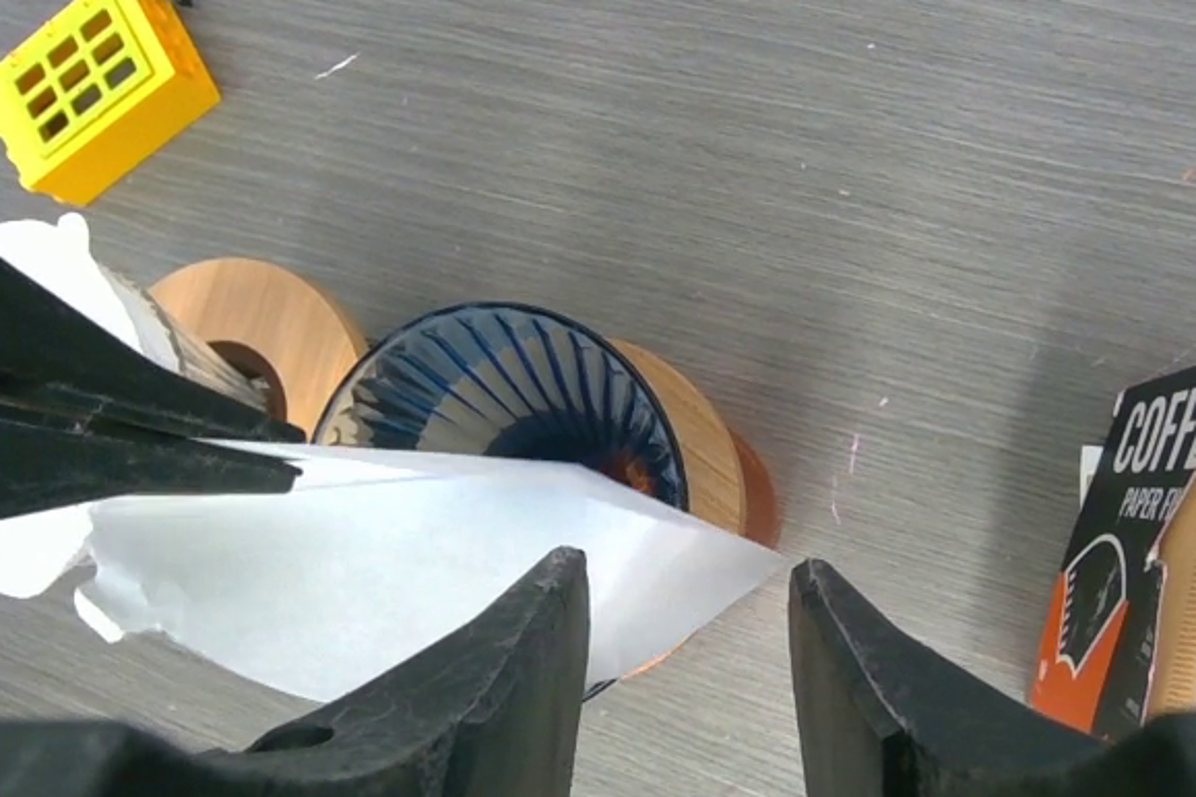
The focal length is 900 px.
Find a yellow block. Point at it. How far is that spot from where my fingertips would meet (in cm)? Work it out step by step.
Where the fingertips would meet: pixel (685, 571), depth ~ 14.9 cm
Yellow block: pixel (104, 85), depth ~ 42.0 cm
Forward = object depth - fingertip depth = 42.0 - 14.9 = 27.1 cm
Right of the fingertips ~ -28.2 cm
Down from the fingertips ~ -19.8 cm
Total distance = sqrt(forward**2 + right**2 + down**2) = sqrt(27.1**2 + (-28.2)**2 + (-19.8)**2) = 43.8 cm
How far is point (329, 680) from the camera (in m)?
0.18
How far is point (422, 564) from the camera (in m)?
0.18
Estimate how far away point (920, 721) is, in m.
0.08
